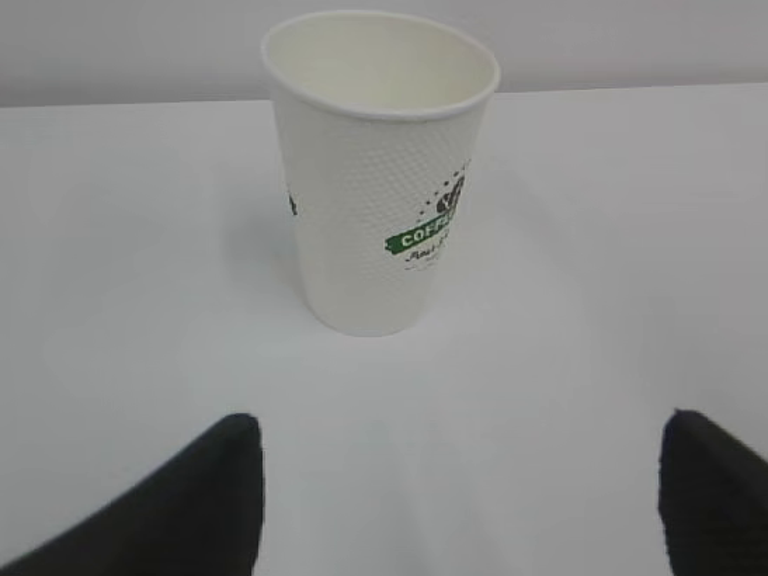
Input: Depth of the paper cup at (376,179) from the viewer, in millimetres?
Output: about 240 millimetres
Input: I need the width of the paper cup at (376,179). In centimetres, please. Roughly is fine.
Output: about 7 centimetres
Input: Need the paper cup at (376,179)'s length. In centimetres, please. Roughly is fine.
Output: about 13 centimetres
